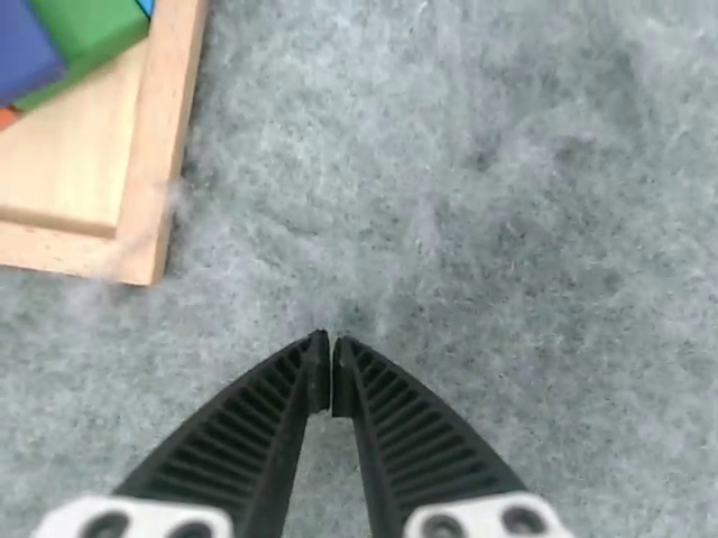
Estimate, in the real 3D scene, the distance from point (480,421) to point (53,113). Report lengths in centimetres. Approx. 13.8 centimetres.
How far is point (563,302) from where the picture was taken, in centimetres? Approx. 14.4 centimetres.
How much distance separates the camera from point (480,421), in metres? Approx. 0.142 metres.
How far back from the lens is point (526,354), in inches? Approx. 5.6 inches.
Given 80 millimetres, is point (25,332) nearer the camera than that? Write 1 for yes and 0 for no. 0
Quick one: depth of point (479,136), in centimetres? Approx. 13.9 centimetres.
